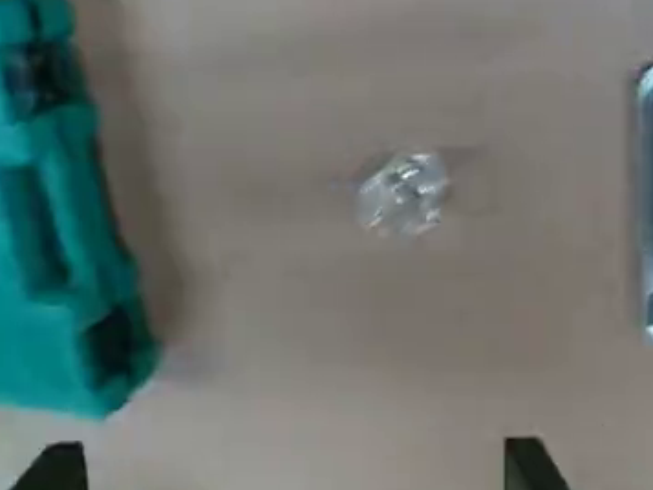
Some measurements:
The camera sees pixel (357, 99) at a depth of 508 mm.
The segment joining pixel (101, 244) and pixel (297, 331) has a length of 177 mm.
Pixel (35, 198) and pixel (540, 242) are 389 mm apart.
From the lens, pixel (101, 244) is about 583 mm away.
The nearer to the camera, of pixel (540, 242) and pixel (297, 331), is pixel (540, 242).
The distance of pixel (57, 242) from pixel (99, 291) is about 52 mm.
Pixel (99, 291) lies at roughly 583 mm from the camera.
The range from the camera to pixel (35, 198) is 561 mm.
